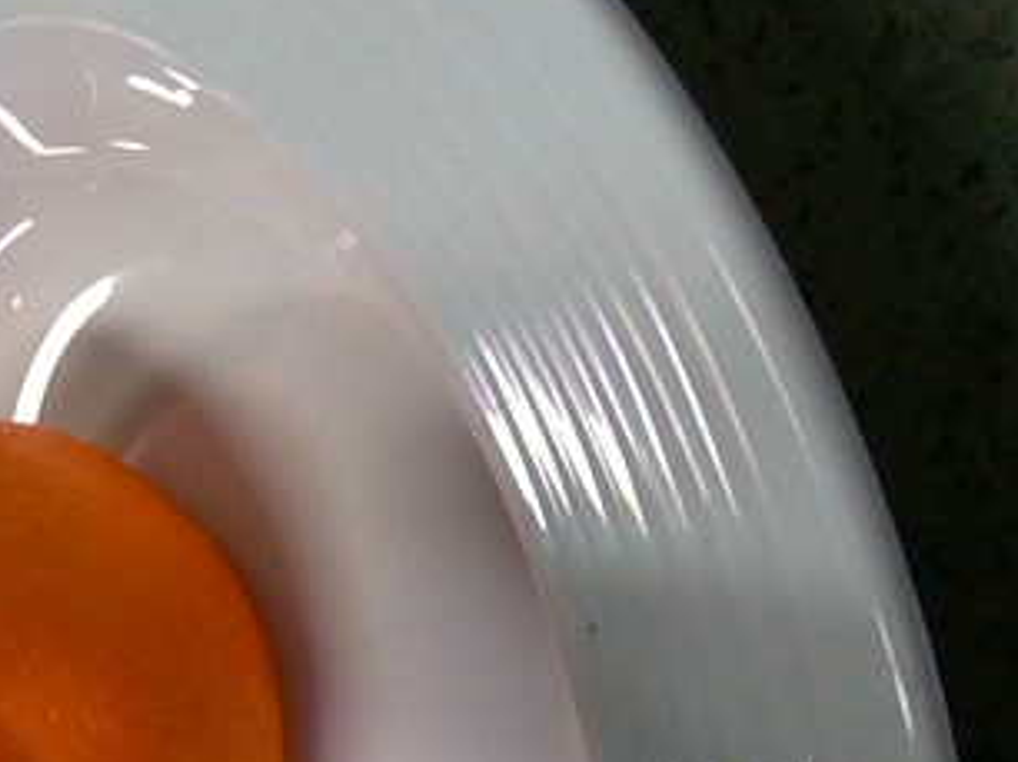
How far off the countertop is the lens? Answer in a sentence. The lens's height over the countertop is 10.5 cm.
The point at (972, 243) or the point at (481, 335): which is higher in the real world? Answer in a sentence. Of the point at (972, 243) and the point at (481, 335), the point at (481, 335) is higher.
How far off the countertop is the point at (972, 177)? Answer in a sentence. The point at (972, 177) is 0.0 cm above the countertop.
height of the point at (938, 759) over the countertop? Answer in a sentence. Relative to the countertop, the height of the point at (938, 759) is 3.3 cm.
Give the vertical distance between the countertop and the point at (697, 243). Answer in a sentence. Measured up from the countertop, the point at (697, 243) is at 3.4 cm.
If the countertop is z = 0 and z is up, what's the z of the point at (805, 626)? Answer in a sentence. Relative to the countertop, the height of the point at (805, 626) is 3.3 cm.
